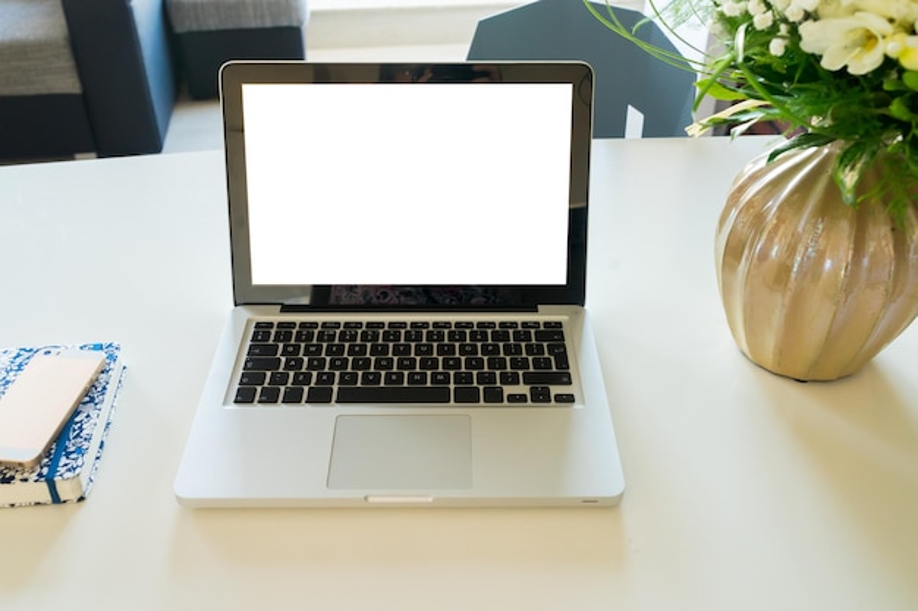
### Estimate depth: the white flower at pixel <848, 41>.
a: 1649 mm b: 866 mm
b: 866 mm

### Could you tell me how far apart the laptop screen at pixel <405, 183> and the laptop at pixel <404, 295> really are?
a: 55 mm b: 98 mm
b: 98 mm

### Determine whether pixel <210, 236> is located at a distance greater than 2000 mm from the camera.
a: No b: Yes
a: No

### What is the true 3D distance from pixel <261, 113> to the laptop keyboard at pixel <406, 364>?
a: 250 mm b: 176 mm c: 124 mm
a: 250 mm

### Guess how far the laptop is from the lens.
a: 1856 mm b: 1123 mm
b: 1123 mm

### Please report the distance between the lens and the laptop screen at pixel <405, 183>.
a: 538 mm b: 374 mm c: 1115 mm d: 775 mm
c: 1115 mm

